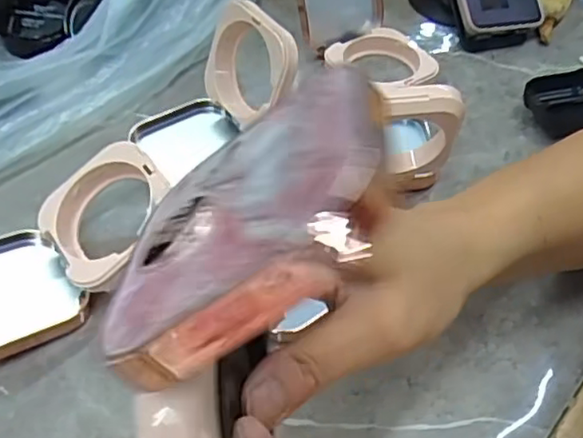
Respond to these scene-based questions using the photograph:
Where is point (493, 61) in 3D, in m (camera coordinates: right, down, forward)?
(0.176, -0.135, 0.532)

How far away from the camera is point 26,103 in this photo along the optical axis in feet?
1.421

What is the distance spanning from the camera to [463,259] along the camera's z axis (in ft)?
0.789

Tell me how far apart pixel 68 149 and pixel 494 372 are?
1.073 ft

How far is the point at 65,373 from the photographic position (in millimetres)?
359

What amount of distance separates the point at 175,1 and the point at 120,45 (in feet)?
0.213

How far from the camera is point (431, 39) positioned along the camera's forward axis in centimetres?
55.1

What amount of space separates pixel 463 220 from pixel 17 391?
0.254 m

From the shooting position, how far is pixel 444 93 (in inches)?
14.10

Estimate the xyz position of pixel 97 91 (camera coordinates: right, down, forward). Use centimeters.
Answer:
(-13.2, -8.8, 46.5)

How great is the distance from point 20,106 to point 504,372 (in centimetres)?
34.4

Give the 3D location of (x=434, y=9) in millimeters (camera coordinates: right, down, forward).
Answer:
(134, -193, 580)

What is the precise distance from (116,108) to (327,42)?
0.602 ft

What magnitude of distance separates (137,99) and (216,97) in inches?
2.67

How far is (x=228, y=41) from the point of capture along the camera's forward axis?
43.7cm

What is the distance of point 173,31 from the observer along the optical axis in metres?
0.495

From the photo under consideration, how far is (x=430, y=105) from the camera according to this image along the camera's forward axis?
1.168ft

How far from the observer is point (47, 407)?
0.347 meters
